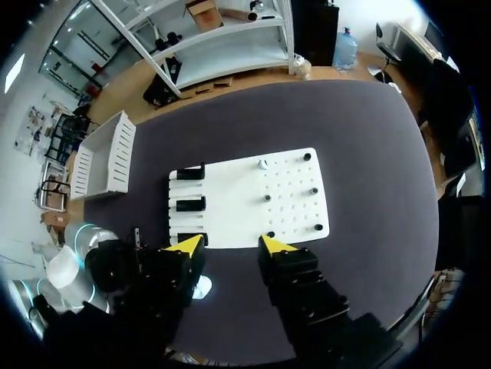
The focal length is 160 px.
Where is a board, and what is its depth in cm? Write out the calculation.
Location: (253, 200)
Endpoints: (239, 158), (251, 246)
Apparent size = √((251 − 239)² + (246 − 158)²) = 89 px
Actual size ≈ 15.9 cm
Depth = focal length × actual size / apparent size = 160 × 15.9 / 89 = 28.6 cm
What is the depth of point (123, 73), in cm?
239.1
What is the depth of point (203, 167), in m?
0.275
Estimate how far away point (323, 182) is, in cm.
25.7
